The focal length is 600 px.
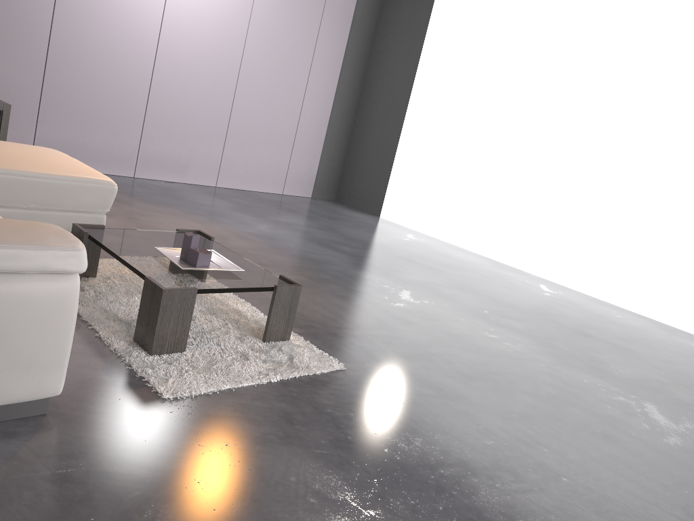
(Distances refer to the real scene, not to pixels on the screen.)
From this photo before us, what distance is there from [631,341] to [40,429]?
4.05 metres

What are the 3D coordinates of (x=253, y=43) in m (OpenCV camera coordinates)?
(-1.05, -2.10, 6.74)

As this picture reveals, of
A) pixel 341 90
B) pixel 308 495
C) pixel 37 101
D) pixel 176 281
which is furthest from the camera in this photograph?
pixel 341 90

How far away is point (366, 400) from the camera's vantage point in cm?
239

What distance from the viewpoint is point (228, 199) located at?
248 inches

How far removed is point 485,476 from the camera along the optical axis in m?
2.04

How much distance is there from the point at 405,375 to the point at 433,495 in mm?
906

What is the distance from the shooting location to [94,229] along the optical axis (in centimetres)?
287

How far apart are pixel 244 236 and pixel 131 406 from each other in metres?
2.88

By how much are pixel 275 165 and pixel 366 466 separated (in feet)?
19.1

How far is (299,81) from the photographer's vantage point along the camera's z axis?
24.1ft

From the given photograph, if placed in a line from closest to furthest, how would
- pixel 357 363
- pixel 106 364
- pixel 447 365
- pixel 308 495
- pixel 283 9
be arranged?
pixel 308 495
pixel 106 364
pixel 357 363
pixel 447 365
pixel 283 9

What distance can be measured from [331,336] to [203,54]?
4366mm

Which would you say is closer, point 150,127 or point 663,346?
point 663,346

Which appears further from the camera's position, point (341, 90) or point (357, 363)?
point (341, 90)

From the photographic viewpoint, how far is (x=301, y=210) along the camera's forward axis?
6758mm

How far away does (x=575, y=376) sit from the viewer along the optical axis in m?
3.31

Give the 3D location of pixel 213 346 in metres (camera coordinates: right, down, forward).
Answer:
(-0.56, 0.48, 2.50)

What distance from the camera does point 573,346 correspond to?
3.92 meters

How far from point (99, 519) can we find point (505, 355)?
2.45m

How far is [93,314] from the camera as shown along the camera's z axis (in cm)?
254

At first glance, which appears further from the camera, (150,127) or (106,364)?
(150,127)

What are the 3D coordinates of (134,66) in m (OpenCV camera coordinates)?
(-2.09, -1.61, 5.89)
